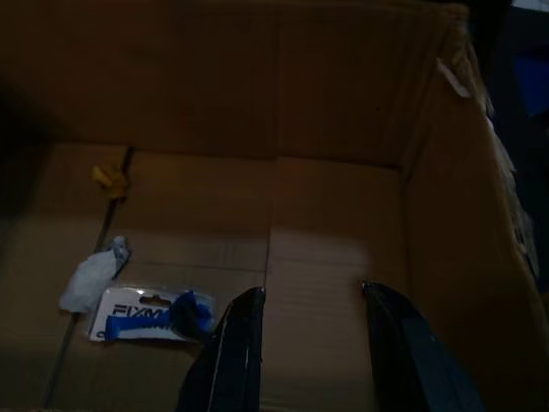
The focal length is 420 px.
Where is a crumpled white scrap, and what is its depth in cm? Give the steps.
Position in the image: (92, 277)
Edges: (68, 311), (123, 237)
Size in pixels = √((123 - 68)² + (311 - 237)²) = 92 px
Physical size ≈ 7.9 cm
Depth = focal length × physical size / size in pixels = 420 × 7.9 / 92 = 36.1 cm
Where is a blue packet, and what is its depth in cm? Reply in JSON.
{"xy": [150, 314], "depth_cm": 34.5}
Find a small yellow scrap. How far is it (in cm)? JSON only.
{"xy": [111, 179], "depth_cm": 40.3}
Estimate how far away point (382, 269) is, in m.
0.372
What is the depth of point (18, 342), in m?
0.338
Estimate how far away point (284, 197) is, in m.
0.407
